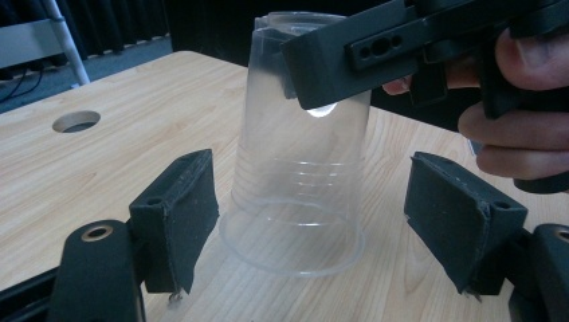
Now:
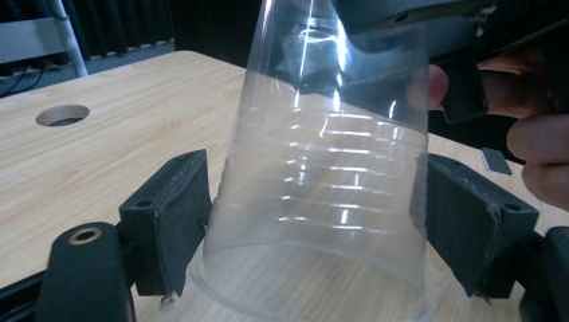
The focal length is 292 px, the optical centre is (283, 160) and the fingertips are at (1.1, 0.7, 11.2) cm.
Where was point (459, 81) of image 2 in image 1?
[424, 78]
